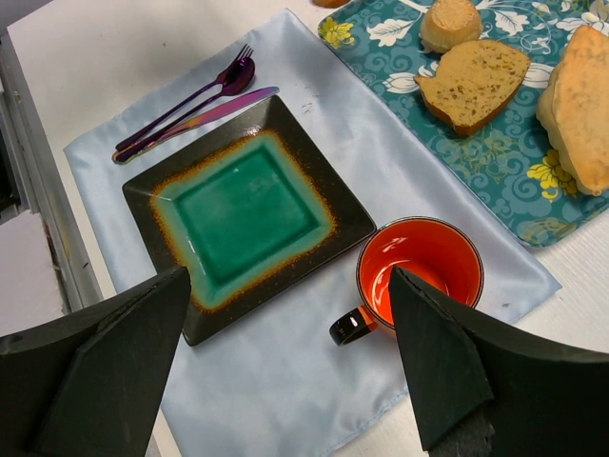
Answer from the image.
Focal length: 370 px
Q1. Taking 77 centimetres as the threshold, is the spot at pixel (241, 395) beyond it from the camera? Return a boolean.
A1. False

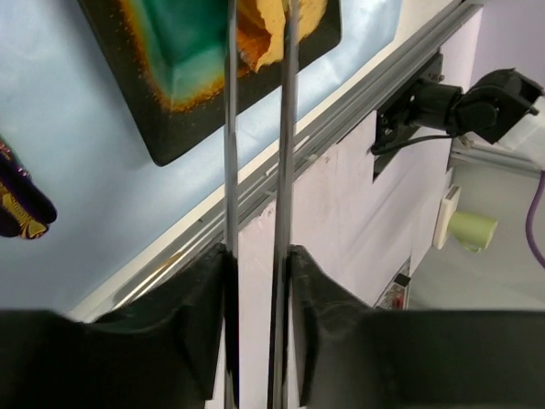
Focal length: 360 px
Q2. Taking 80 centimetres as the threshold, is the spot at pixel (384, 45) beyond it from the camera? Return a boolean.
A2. False

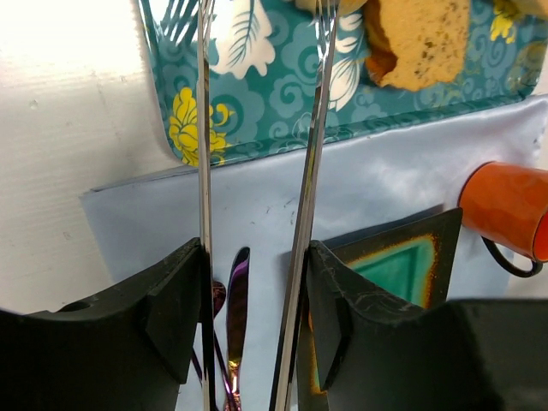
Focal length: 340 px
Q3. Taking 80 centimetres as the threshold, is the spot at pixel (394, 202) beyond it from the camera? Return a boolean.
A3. False

